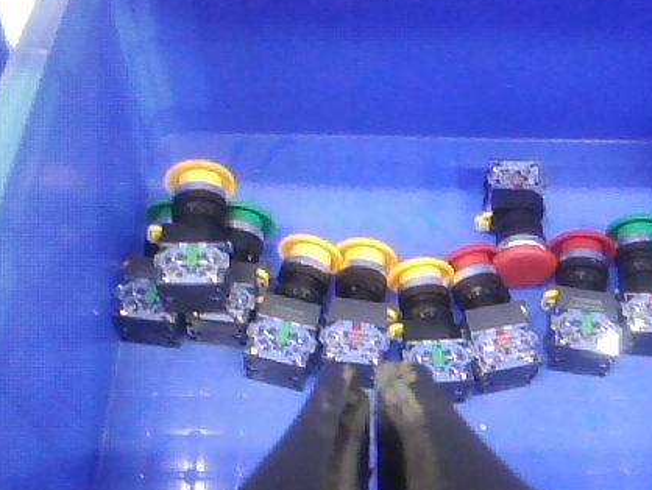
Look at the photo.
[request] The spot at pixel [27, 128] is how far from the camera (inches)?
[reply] Approx. 12.1 in
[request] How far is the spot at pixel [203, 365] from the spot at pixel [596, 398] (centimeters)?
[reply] Approx. 21.3 cm
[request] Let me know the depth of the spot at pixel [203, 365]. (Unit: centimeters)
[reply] Approx. 41.9 cm
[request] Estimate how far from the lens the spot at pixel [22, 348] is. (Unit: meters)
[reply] Approx. 0.300 m
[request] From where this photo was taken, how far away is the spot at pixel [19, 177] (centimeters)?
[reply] Approx. 30.0 cm
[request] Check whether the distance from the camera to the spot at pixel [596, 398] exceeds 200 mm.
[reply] Yes
